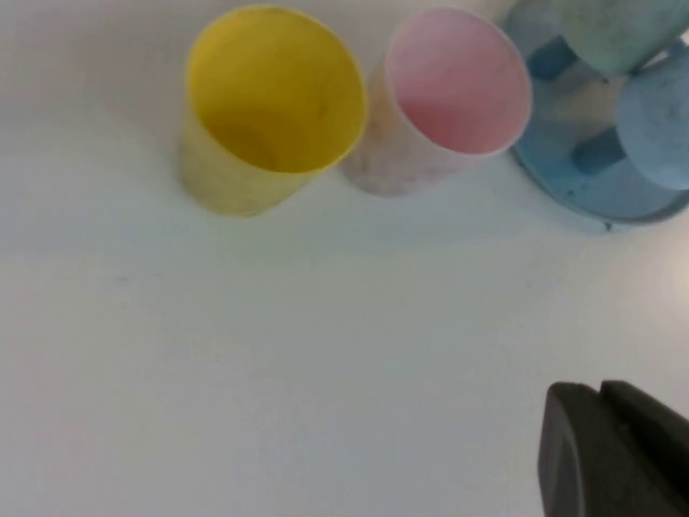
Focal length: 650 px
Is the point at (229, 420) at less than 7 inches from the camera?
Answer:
no
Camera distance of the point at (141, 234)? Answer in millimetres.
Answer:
roughly 328 millimetres
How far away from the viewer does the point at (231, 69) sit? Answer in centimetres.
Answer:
roughly 30.1 centimetres
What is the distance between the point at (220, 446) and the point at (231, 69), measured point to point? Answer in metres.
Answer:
roughly 0.177 metres
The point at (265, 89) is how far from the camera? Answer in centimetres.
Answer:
roughly 31.8 centimetres
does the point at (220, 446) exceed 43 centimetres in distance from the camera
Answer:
no
